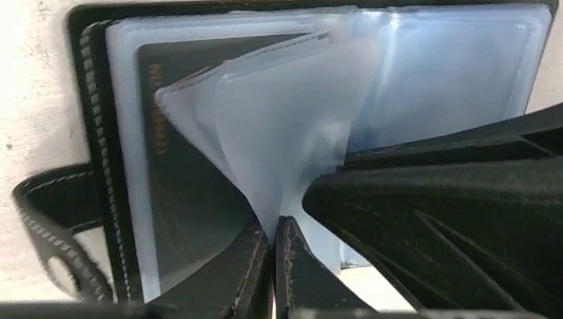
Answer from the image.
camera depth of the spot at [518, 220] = 105 mm
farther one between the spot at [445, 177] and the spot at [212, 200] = The spot at [212, 200]
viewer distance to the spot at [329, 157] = 145 mm
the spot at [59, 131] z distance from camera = 119 mm
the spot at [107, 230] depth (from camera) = 137 mm
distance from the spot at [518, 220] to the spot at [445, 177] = 20 mm
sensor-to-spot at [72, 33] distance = 109 mm
